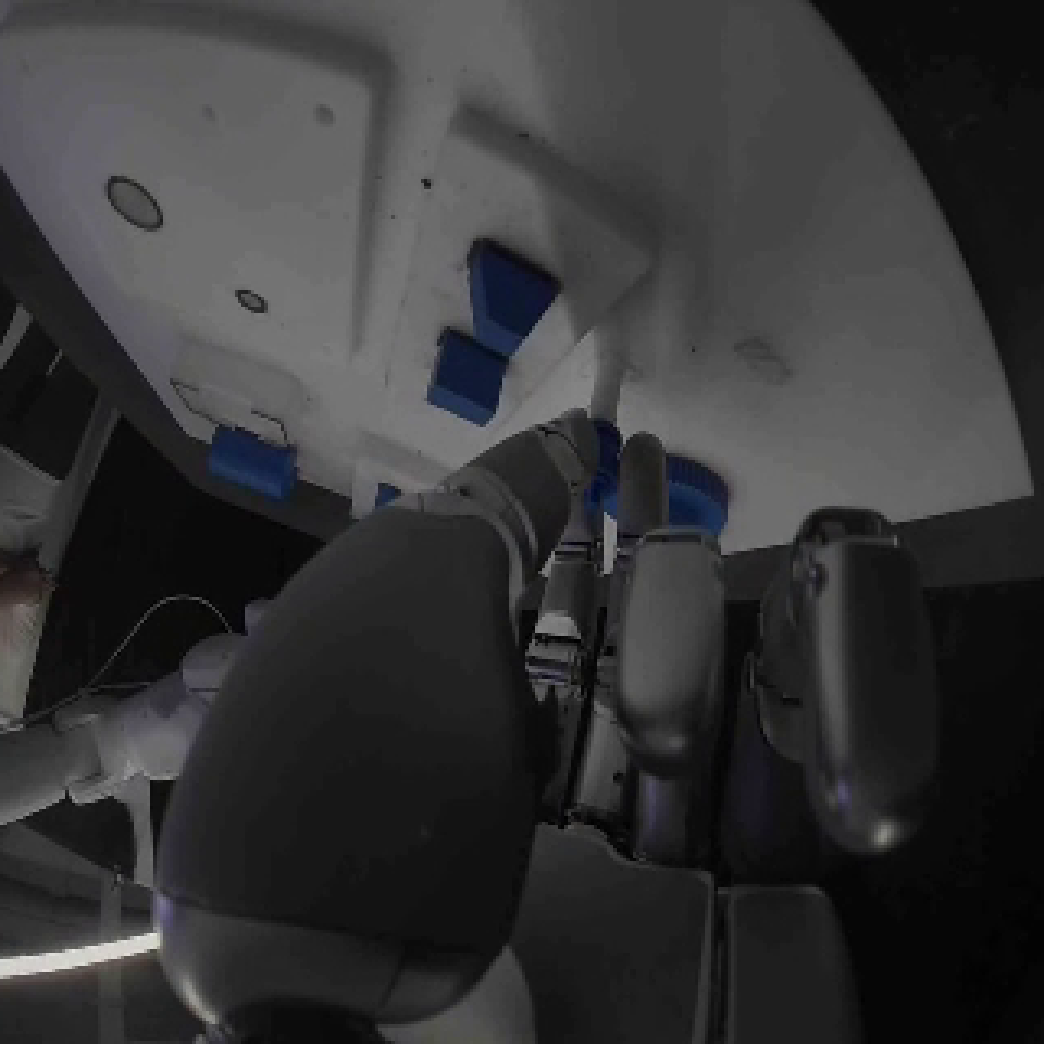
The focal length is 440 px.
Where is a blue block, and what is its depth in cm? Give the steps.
Location: (507, 298)
Opposite edges: (477, 337), (521, 258)
Apparent span = sqrt((521 - 477)^2 + (337 - 258)^2) = 90 px
Actual span ≈ 1.9 cm
Depth = focal length * actual span / apparent span = 440 * 1.9 / 90 = 9.3 cm
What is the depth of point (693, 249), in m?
0.083
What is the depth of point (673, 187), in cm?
7.3
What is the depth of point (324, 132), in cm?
7.3
